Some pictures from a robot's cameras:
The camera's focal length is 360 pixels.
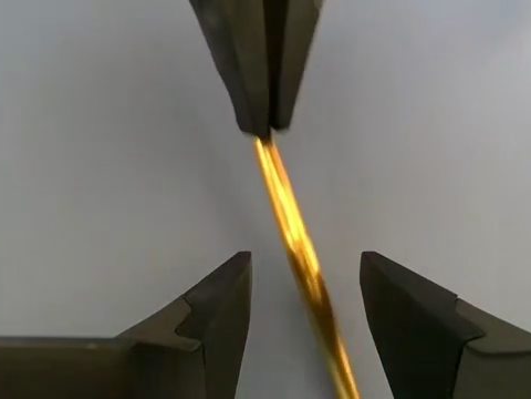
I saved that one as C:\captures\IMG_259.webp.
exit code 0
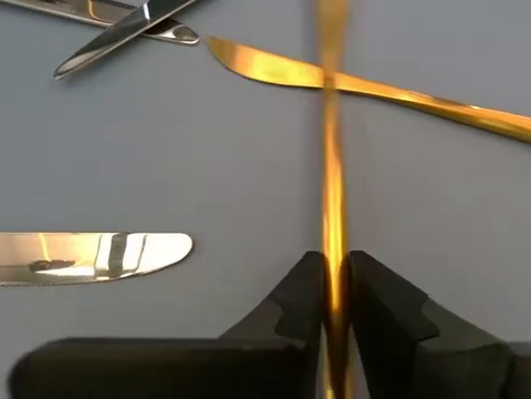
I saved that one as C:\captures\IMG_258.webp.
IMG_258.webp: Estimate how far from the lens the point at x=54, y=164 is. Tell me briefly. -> Roughly 13.1 centimetres.
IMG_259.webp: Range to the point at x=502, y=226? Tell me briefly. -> Roughly 15.3 centimetres.
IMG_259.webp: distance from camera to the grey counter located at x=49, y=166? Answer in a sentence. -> It's about 12.8 centimetres away.
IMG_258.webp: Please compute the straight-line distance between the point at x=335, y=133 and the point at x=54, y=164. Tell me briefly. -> roughly 9.9 centimetres
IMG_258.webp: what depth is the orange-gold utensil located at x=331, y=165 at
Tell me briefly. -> Estimated at 12.3 centimetres.
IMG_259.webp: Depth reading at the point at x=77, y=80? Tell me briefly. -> Roughly 14.8 centimetres from the viewpoint.
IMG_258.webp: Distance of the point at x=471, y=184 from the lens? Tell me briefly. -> 11.6 centimetres or so.
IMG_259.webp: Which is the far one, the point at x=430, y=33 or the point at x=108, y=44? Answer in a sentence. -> The point at x=430, y=33 is more distant.
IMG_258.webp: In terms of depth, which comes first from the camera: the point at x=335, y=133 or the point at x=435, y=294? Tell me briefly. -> The point at x=435, y=294, it seems.
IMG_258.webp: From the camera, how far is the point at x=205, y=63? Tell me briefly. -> Roughly 14.4 centimetres from the viewpoint.
